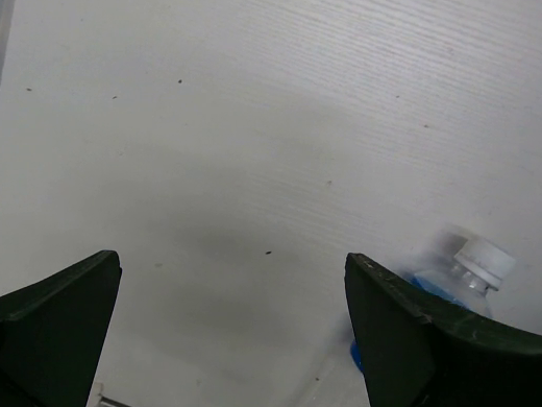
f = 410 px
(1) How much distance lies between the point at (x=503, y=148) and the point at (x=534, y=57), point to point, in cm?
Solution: 5.8
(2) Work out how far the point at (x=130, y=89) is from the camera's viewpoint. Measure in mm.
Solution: 290
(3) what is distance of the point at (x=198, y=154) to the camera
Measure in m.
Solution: 0.296
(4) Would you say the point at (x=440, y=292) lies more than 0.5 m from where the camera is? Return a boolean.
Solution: false
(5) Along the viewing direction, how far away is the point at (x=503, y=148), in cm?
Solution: 28.4
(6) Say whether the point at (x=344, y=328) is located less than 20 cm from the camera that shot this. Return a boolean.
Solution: false
